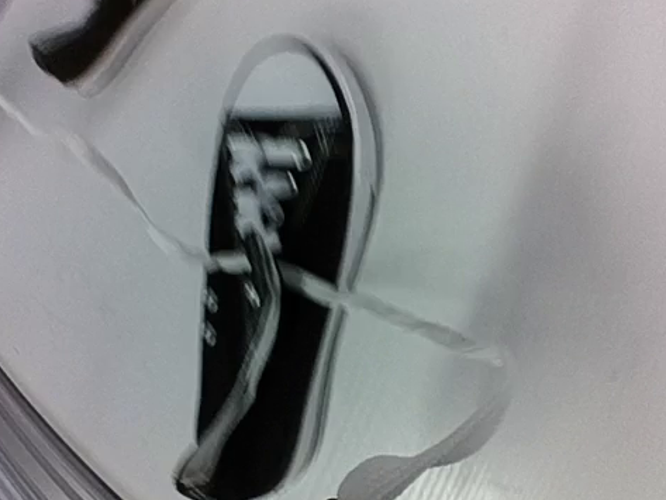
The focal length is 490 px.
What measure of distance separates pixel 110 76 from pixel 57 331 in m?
0.183

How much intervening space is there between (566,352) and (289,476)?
5.70 inches

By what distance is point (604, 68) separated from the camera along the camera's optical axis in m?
0.201

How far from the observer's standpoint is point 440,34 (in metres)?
0.232

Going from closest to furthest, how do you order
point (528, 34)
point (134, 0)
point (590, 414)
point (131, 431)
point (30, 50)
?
1. point (590, 414)
2. point (528, 34)
3. point (131, 431)
4. point (134, 0)
5. point (30, 50)

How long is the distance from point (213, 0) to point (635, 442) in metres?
0.349

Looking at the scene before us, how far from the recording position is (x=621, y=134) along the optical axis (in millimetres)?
195

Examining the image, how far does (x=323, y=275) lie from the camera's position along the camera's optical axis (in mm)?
220

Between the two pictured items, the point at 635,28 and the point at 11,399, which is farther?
the point at 11,399

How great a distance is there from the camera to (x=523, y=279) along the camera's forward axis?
20.4 cm

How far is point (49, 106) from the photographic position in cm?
33.4

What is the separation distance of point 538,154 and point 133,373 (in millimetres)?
253

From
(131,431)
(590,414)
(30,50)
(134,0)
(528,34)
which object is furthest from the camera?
(30,50)

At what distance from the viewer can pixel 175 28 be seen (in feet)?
0.969

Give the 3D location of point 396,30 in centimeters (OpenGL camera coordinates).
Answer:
(3.3, 11.8, -24.1)

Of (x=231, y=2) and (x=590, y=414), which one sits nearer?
(x=590, y=414)

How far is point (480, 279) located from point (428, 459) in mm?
87

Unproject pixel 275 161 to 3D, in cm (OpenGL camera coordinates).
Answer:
(-2.7, 4.2, -22.6)

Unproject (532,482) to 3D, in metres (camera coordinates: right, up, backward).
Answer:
(0.090, -0.105, -0.189)

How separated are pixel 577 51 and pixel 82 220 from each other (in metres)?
0.315

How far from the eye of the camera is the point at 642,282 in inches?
7.27

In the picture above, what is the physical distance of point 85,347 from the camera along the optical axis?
0.935 feet

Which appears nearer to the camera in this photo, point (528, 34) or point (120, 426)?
point (528, 34)
